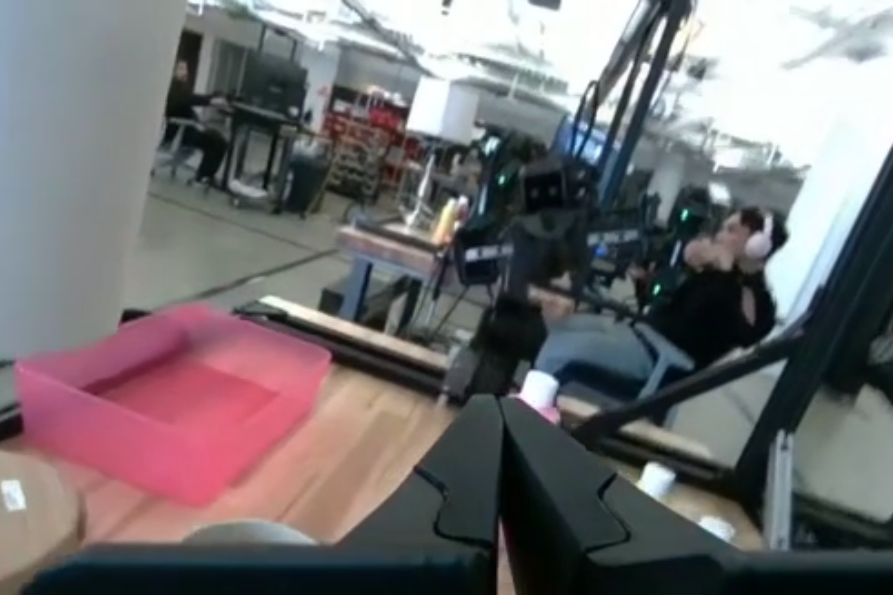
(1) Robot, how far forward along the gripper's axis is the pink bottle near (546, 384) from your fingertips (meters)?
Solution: 0.374 m
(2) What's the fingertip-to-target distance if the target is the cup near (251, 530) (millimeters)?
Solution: 244 mm
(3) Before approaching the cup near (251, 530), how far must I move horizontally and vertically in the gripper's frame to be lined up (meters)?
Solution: left by 0.112 m, then down by 0.148 m
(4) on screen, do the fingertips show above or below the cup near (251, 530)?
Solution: above
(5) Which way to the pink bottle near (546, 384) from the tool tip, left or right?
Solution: right
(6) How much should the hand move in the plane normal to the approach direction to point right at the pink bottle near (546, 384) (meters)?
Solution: right by 0.078 m, then down by 0.164 m
